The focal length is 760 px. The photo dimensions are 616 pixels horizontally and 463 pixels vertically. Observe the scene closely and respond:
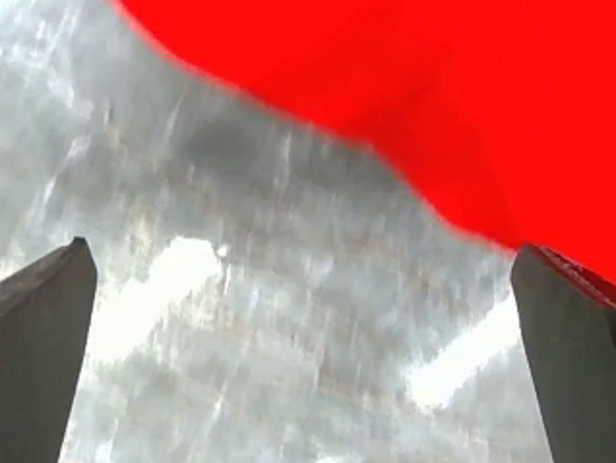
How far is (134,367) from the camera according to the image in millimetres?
184

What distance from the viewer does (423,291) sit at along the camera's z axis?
0.590ft

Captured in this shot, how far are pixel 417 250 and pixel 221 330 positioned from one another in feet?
0.162

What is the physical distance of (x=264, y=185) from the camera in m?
0.168

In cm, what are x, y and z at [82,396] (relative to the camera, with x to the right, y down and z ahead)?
(-5.4, 3.9, 18.6)

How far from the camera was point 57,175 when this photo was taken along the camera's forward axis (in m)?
0.164

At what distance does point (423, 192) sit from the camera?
17.0 cm

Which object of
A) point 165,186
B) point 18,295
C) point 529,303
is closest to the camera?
point 18,295

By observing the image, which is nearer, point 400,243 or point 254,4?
point 254,4

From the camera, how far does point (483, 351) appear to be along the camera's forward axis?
0.615ft

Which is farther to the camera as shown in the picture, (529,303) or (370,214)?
(370,214)

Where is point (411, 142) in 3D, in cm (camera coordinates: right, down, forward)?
(2.3, -2.0, 16.4)

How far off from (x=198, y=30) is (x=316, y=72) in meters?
0.026

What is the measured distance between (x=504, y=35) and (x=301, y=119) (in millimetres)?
46

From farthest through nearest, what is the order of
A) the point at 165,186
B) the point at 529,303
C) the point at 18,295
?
1. the point at 165,186
2. the point at 529,303
3. the point at 18,295

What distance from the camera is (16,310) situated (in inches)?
4.42

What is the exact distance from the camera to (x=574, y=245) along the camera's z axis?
17.4 cm

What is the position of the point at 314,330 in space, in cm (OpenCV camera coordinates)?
(0.2, 2.3, 18.2)

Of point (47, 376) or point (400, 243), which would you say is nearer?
point (47, 376)

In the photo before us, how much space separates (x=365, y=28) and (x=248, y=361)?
0.273ft

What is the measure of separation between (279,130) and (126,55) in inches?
1.41

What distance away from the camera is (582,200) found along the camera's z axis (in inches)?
6.66

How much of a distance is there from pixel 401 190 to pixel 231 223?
39 mm
